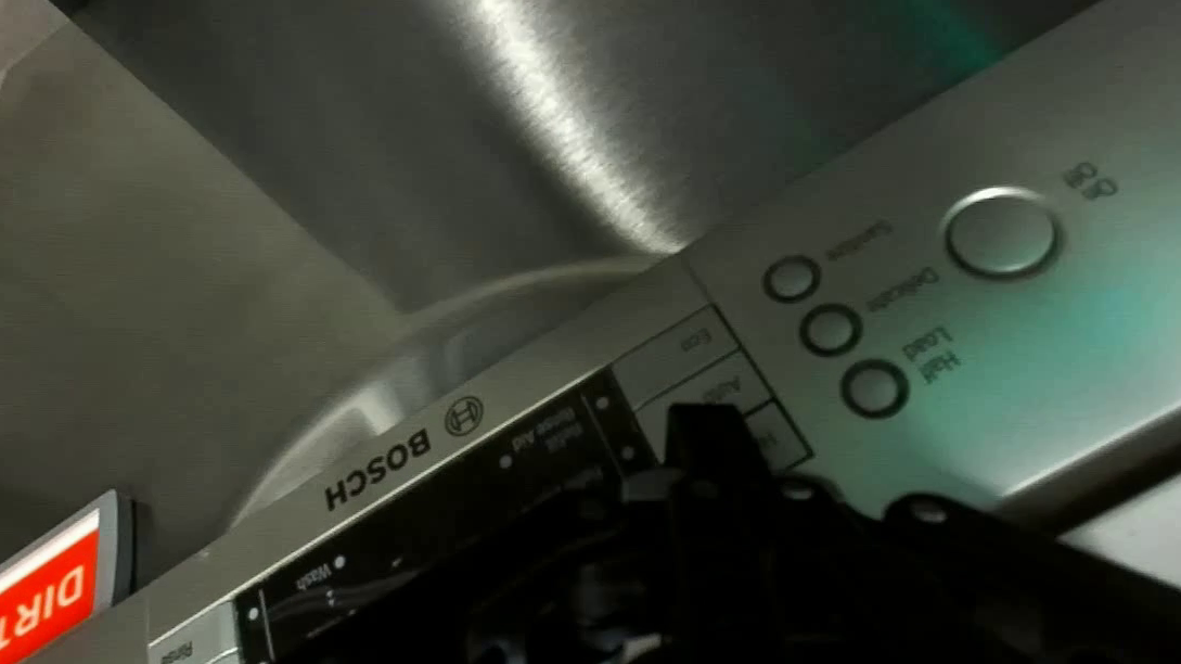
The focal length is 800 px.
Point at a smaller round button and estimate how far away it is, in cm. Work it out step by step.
Location: (833, 329)
Opposite edges: (800, 330), (861, 330)
Apparent size = 861 - 800 = 61 px
Actual size ≈ 1.3 cm
Depth = focal length * actual size / apparent size = 800 * 1.3 / 61 = 17.0 cm
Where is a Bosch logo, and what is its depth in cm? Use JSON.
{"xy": [466, 410], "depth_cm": 20.8}
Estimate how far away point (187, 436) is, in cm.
29.0
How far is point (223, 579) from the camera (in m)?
0.22
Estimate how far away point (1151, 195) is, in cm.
16.4
